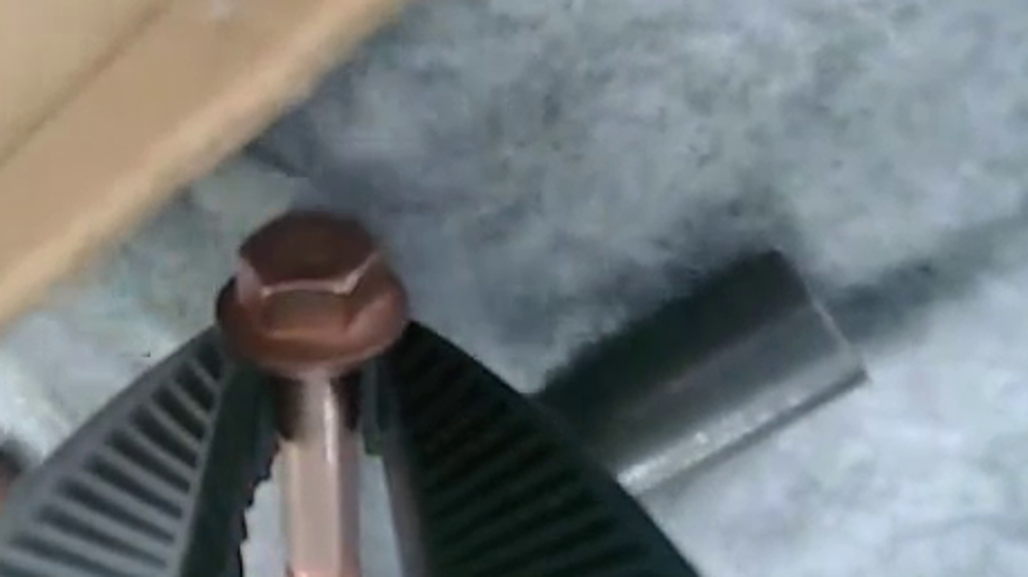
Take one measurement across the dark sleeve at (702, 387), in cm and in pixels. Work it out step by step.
Actual span: about 1.8 cm
Edges: (655, 310), (738, 447)
Span in the image = sqrt((738 - 655)^2 + (447 - 310)^2) = 160 px
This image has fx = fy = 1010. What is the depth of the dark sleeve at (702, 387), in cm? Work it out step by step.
Distance = focal length * actual span / span in the image = 1010 * 1.8 / 160 = 11.4 cm
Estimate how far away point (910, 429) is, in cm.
12.4
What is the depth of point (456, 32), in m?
0.103
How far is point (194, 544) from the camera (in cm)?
9.1
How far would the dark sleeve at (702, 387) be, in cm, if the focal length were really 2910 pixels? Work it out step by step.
Distance = focal length * actual span / span in the image = 2910 * 1.8 / 160 = 32.7 cm
